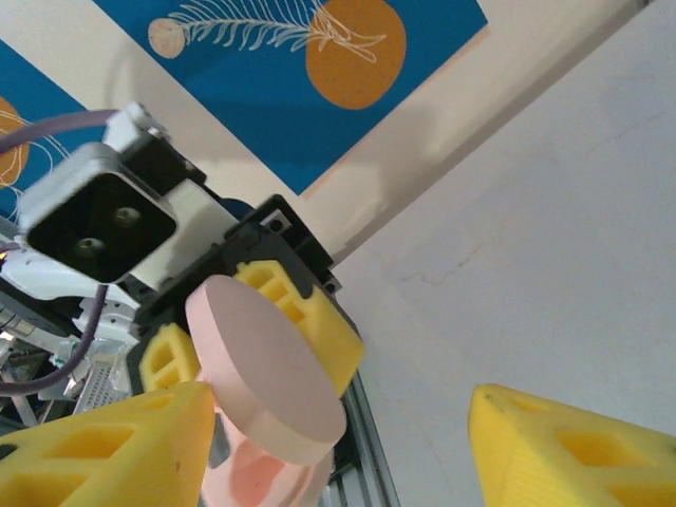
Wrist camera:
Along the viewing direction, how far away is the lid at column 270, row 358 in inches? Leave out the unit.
4.3

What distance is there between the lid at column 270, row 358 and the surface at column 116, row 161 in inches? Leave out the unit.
4.1

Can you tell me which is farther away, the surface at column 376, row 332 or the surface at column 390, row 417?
surface at column 376, row 332

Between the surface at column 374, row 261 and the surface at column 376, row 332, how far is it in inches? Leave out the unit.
5.7

